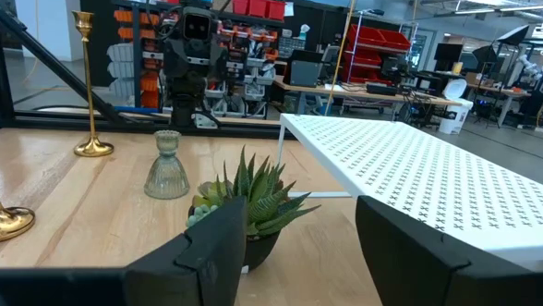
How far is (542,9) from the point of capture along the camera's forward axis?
4.506m

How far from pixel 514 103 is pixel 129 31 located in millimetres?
5653

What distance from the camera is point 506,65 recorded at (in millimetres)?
4622

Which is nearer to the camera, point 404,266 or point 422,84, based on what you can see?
point 404,266

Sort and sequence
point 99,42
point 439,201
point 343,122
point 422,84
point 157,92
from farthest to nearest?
point 422,84
point 99,42
point 157,92
point 343,122
point 439,201

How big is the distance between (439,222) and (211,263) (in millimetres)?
195

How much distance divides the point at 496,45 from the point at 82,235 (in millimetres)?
5861

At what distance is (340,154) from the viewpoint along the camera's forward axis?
31.5 centimetres

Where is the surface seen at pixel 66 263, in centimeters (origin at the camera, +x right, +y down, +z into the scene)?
(-21.1, 11.4, 30.5)

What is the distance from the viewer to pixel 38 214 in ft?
1.218

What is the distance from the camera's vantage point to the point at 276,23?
2271mm

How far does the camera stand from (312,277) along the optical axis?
33.0 centimetres

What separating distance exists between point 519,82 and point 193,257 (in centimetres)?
619.1

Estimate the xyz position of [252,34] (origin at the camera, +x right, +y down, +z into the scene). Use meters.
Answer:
(-0.141, -0.879, 2.233)

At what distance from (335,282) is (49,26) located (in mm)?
5417

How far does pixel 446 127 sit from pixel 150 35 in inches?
150.53

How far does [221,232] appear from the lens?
75 mm

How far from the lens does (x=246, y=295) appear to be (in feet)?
0.969

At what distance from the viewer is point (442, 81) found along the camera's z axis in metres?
4.317

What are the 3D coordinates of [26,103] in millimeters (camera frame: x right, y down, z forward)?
(-2837, -576, 3428)

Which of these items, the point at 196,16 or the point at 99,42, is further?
the point at 99,42

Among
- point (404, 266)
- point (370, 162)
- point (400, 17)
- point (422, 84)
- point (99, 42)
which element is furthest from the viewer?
point (400, 17)

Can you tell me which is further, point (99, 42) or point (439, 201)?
point (99, 42)
